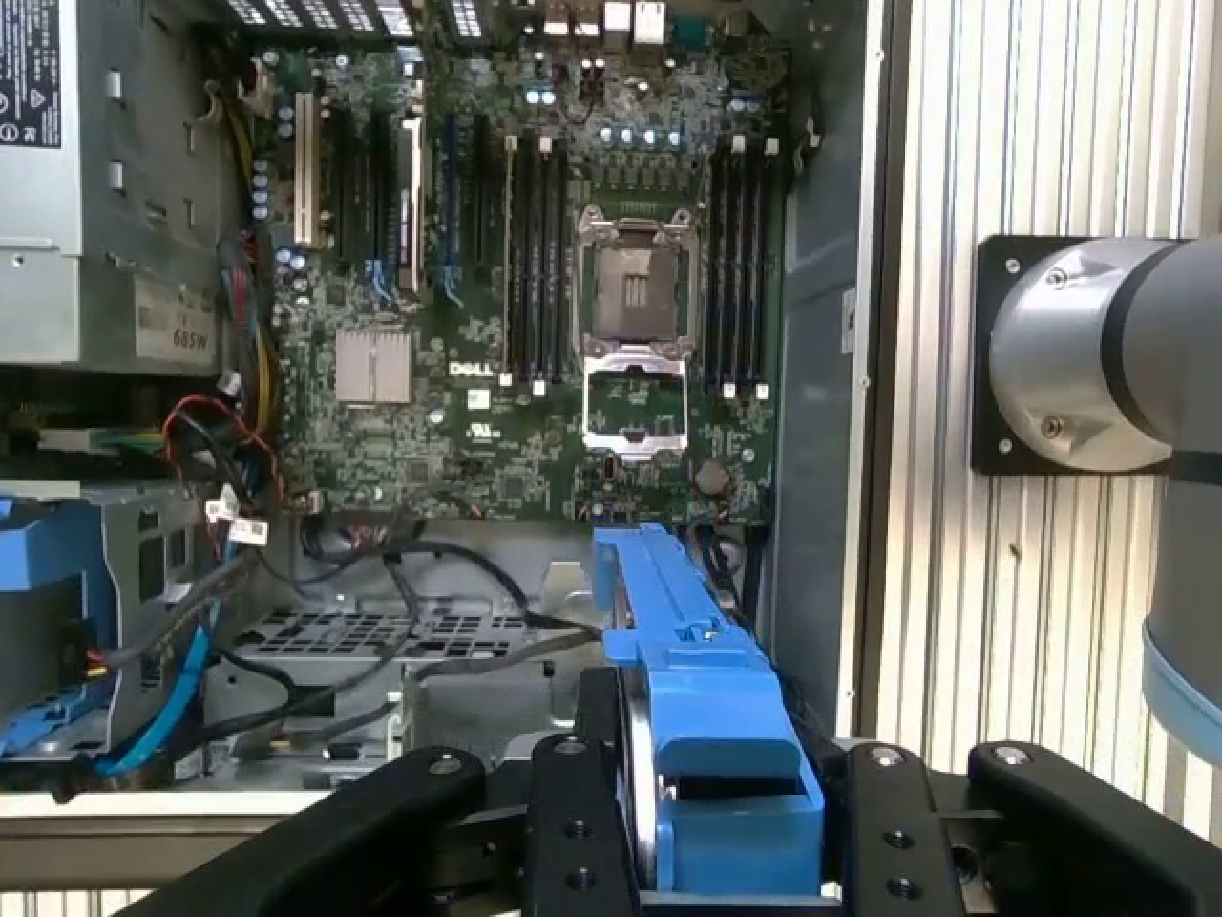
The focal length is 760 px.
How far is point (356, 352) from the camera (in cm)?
45.6
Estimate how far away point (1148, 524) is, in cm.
53.3
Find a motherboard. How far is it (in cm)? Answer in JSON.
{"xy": [524, 230], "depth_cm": 46.0}
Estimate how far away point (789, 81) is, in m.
0.465
